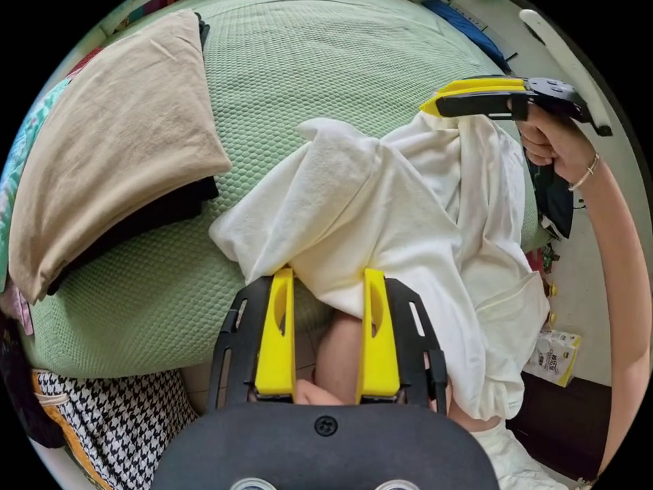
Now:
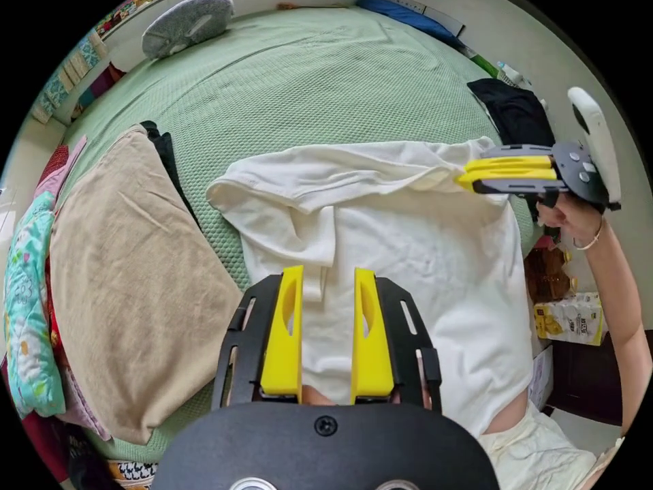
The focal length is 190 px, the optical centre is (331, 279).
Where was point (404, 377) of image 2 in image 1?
on the gripper
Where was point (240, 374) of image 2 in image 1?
on the gripper
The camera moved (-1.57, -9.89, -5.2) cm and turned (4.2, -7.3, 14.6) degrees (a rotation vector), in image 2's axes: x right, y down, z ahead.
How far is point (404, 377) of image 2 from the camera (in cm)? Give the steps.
Match in image 1: it moves with the camera, so can't triangulate
Depth ~ 6.5 cm
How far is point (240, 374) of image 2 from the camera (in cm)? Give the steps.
Match in image 1: it moves with the camera, so can't triangulate
Depth ~ 6.3 cm
